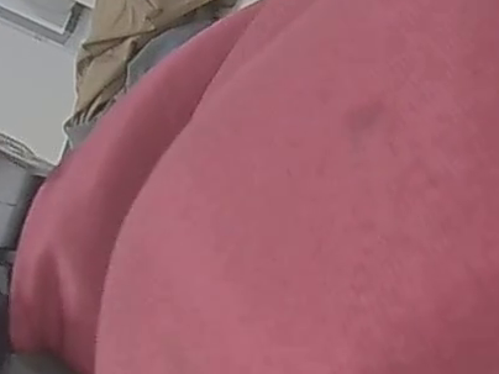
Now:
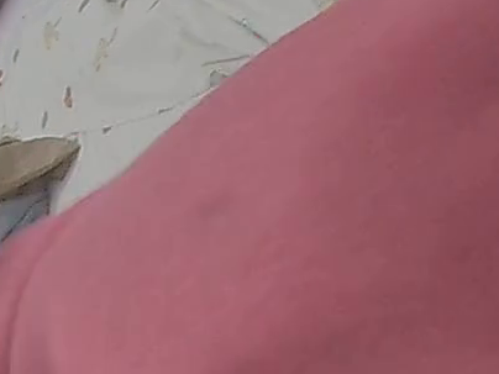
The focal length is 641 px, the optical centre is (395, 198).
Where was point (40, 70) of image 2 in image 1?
out of view
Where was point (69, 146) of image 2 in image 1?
out of view
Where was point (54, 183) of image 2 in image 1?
[225, 7]
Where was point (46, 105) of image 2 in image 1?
out of view
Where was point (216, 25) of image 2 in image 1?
out of view
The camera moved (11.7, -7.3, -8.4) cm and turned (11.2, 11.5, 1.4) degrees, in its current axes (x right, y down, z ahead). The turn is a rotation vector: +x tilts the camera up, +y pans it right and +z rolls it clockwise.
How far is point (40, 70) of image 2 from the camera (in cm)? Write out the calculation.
In image 1: out of view, so can't triangulate
Depth by eye ~ 126.3 cm
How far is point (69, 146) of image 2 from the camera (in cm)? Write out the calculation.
In image 1: out of view, so can't triangulate
Depth by eye ~ 103.6 cm
